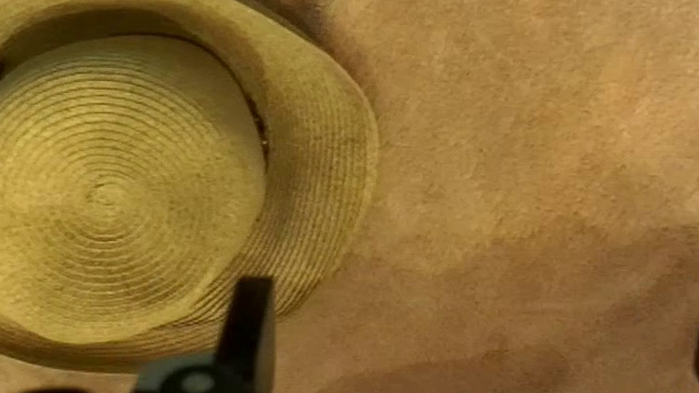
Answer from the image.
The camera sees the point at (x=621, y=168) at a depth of 516 millimeters.
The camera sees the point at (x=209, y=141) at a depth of 425 millimeters.
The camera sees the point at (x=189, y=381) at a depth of 113 millimeters.
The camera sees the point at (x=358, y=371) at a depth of 590 millimeters.
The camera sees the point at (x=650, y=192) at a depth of 520 millimeters.
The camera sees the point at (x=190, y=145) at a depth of 422 millimeters.
